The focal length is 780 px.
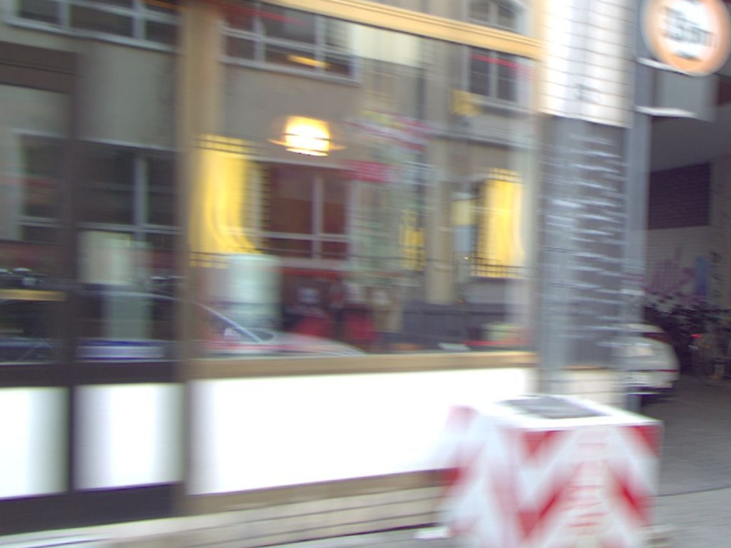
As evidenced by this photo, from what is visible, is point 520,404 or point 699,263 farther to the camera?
point 699,263

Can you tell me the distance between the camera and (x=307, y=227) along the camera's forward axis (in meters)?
8.84

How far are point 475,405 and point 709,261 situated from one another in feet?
38.7

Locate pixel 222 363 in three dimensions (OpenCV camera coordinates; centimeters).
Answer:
(-72, 45, 417)

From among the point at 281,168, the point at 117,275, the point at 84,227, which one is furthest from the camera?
the point at 281,168

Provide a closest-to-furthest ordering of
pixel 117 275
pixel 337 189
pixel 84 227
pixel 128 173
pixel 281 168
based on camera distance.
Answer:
pixel 84 227
pixel 117 275
pixel 128 173
pixel 337 189
pixel 281 168

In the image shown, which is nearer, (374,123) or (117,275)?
(117,275)

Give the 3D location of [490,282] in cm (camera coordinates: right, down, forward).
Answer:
(84, 5, 514)

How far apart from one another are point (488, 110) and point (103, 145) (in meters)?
2.44

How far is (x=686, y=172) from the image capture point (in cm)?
1539

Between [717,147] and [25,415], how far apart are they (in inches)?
527

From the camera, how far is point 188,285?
13.4 ft

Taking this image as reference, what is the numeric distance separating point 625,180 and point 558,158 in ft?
3.68

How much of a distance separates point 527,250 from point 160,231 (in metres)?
2.14

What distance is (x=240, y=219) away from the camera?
4607 mm

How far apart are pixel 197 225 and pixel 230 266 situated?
257 millimetres

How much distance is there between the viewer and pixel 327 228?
794 cm

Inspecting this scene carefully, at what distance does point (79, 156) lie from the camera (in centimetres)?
387

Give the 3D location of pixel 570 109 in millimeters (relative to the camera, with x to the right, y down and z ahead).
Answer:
(1093, -847, 4064)

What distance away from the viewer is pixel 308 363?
429cm

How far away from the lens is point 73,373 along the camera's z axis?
12.9 ft

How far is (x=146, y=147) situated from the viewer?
16.6 feet

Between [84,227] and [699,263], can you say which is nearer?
[84,227]
